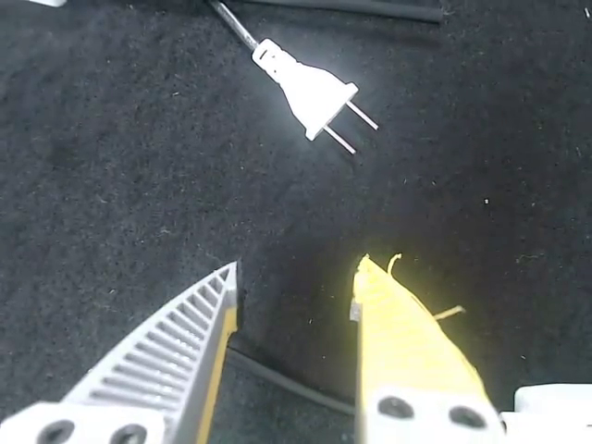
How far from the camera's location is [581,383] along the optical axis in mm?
161

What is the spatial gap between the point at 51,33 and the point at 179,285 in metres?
0.115

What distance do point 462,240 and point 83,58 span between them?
6.62 inches

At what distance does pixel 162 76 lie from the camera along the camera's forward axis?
0.171 metres

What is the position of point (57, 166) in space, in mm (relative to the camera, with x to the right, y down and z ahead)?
(-89, -19, 165)

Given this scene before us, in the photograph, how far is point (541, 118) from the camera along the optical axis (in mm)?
174

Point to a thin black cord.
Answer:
[278, 377]

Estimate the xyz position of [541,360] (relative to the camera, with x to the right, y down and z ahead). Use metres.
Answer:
(0.098, 0.056, 0.161)

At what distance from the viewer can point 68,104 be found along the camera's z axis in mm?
169

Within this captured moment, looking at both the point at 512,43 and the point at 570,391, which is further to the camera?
the point at 512,43

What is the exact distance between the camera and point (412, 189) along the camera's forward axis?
6.63 inches

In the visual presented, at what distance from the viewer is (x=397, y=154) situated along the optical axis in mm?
170

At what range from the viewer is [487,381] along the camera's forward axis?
0.160 m

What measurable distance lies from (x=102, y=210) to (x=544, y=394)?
0.589 feet

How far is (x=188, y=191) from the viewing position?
16.5 cm

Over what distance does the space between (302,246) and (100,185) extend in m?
0.083

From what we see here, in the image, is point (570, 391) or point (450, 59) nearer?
point (570, 391)
